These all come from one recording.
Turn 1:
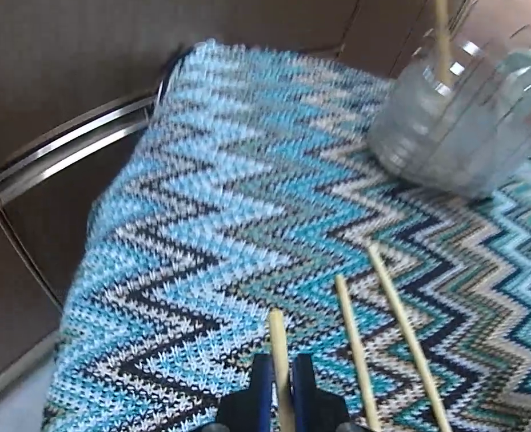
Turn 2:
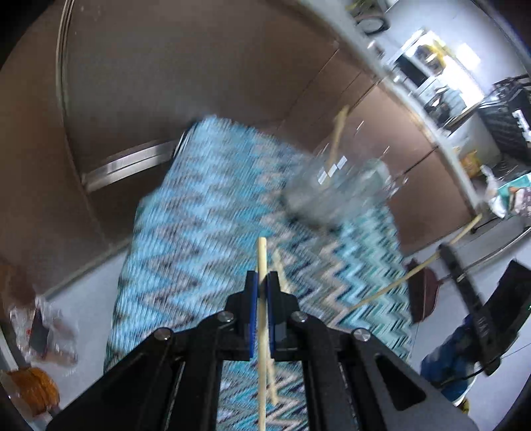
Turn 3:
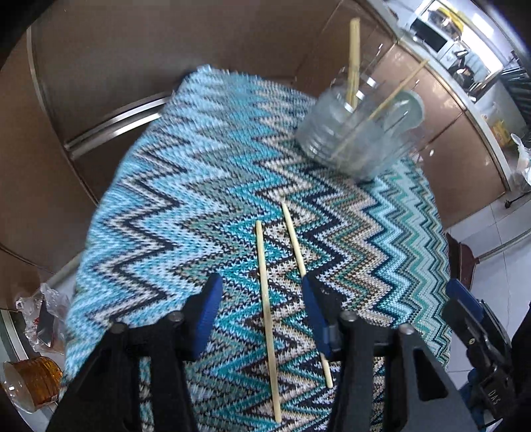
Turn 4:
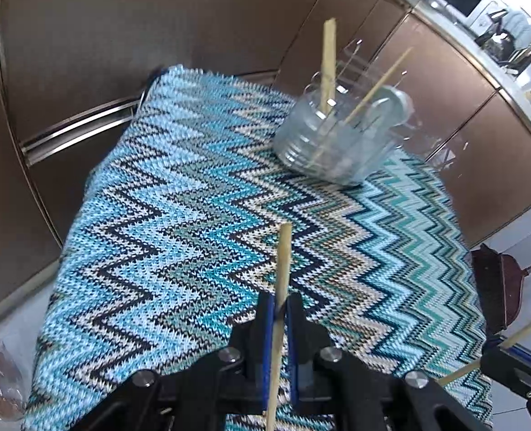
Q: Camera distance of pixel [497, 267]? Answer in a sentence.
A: Measured from the camera, pixel [497, 267] is 65.4 cm away.
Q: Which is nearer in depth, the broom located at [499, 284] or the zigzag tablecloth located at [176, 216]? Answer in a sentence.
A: Between the broom located at [499, 284] and the zigzag tablecloth located at [176, 216], the lens is nearest to the zigzag tablecloth.
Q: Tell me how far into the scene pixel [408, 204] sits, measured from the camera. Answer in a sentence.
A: Seen from the camera, pixel [408, 204] lies at a depth of 41.9 cm.
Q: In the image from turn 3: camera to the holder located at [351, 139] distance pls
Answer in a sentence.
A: The picture puts the holder located at [351, 139] at a depth of 20.3 cm.
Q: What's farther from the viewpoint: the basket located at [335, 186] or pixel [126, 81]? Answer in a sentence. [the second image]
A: Of the pair the basket located at [335, 186] and pixel [126, 81], the one farther out is the basket located at [335, 186].
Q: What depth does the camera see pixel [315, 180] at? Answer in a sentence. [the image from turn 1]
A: Along the camera's viewing axis, pixel [315, 180] is 25.9 cm out.
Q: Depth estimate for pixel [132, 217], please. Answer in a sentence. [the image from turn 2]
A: Seen from the camera, pixel [132, 217] lies at a depth of 43.9 cm.
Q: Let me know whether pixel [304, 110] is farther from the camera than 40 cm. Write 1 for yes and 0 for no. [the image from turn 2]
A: 1
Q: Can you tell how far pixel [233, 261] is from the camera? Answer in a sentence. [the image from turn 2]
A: From the lens, pixel [233, 261] is about 25.4 cm away.
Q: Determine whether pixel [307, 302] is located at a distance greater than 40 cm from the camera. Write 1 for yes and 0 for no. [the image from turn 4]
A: 0
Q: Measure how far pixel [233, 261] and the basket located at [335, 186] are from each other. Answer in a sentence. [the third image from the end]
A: The actual distance between pixel [233, 261] and the basket located at [335, 186] is close to 17.8 cm.
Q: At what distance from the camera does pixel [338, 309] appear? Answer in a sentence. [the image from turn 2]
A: The z-distance from the camera to pixel [338, 309] is 29.3 cm.
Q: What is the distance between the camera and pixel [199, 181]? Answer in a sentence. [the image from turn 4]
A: Relative to the camera, pixel [199, 181] sits at a depth of 28.9 cm.
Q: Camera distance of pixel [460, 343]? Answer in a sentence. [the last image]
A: The depth of pixel [460, 343] is 30.3 cm.
